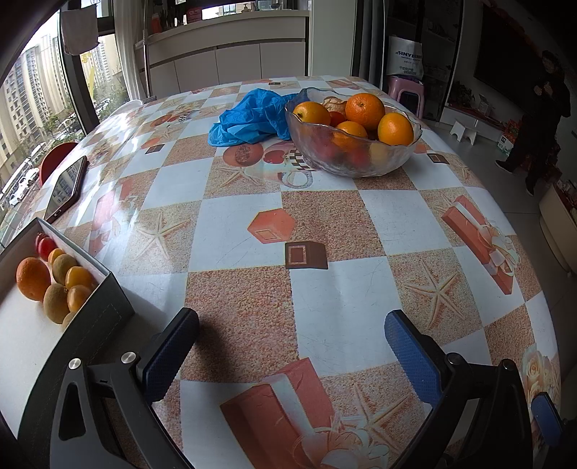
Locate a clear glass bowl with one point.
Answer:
(355,152)

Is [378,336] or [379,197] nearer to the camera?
[378,336]

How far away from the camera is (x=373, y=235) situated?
0.15 m

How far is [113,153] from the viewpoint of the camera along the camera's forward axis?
0.25 meters

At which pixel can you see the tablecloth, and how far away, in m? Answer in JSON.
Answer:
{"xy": [119, 137], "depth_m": 0.295}

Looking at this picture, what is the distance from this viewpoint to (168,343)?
0.07 metres

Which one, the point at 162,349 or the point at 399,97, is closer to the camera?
the point at 162,349

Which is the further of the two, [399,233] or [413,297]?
[399,233]

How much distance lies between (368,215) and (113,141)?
0.46 metres

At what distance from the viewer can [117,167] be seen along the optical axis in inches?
8.77

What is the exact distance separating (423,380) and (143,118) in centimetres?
56.1

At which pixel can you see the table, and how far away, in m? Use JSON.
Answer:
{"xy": [339, 299], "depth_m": 0.124}

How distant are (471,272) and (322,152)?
5.97 inches

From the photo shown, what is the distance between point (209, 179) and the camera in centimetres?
18.9

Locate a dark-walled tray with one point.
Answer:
[90, 325]

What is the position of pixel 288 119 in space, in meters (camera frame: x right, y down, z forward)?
(-0.002, -0.106, 0.165)

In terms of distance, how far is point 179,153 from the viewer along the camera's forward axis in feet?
0.73

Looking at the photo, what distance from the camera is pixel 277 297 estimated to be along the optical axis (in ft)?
0.41

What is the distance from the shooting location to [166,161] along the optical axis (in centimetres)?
21.4

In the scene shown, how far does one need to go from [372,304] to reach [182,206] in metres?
0.16

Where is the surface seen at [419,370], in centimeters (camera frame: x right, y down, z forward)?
(5.3, 5.1, 7.0)
